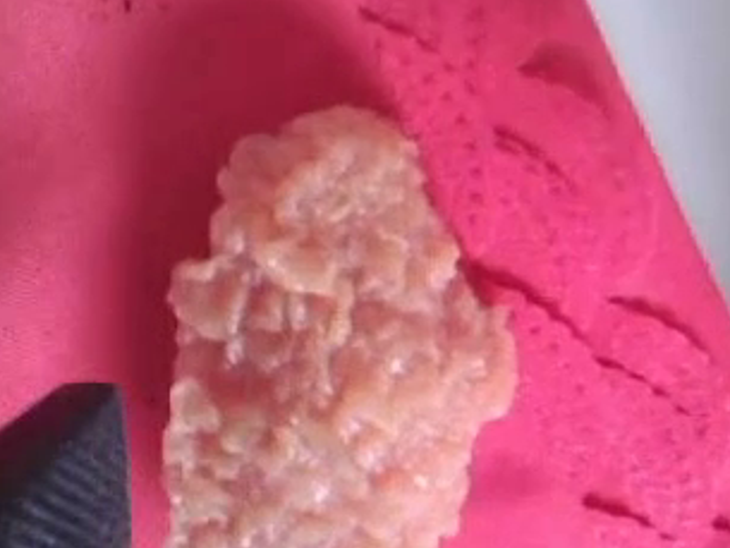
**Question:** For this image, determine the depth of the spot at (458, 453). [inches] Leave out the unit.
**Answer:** 5.7

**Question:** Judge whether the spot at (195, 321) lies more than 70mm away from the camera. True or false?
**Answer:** true

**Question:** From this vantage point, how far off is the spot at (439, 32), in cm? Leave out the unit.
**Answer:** 14.0

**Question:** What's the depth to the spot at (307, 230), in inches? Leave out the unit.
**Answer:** 5.3

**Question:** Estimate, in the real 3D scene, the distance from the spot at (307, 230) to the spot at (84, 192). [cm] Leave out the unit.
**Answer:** 2.7

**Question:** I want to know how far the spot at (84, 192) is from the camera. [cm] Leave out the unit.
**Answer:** 14.1

